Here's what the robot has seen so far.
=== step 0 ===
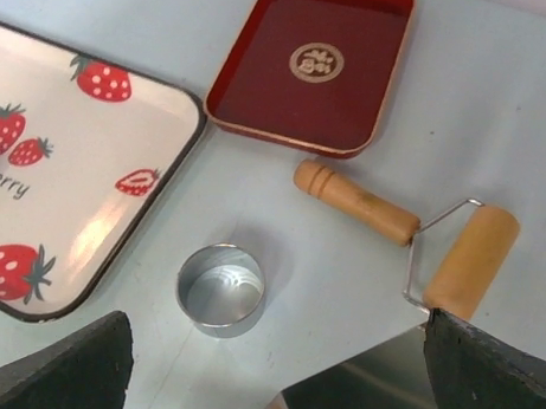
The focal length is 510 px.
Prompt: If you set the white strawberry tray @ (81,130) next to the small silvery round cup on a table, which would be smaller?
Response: The small silvery round cup.

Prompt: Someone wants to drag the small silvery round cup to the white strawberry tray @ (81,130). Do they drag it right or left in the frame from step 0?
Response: Left.

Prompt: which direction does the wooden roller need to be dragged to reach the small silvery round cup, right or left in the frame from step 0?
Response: Left.

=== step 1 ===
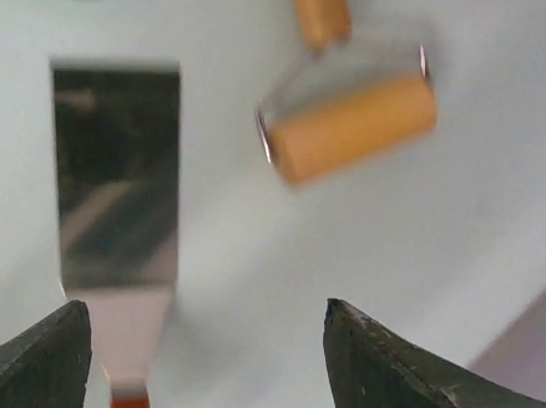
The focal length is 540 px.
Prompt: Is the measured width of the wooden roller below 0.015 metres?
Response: No.

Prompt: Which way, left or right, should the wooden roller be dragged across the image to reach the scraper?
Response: Left.

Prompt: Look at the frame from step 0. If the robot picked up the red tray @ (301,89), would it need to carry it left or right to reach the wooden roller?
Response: Right.

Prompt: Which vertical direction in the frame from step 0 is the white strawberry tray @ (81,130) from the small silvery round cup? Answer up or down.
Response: Up.

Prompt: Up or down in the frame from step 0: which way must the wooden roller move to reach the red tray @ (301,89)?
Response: Up.

